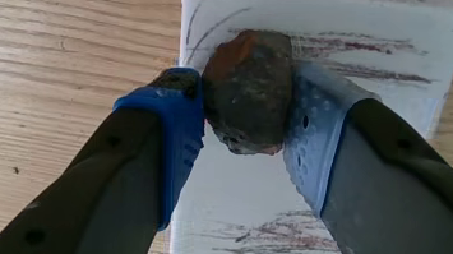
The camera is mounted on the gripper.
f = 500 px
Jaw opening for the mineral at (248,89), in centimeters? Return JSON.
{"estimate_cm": 2}
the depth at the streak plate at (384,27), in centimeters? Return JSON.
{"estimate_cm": 11}
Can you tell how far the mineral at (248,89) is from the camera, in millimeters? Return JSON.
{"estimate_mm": 128}
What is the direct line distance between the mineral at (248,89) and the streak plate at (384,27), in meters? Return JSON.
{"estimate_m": 0.04}
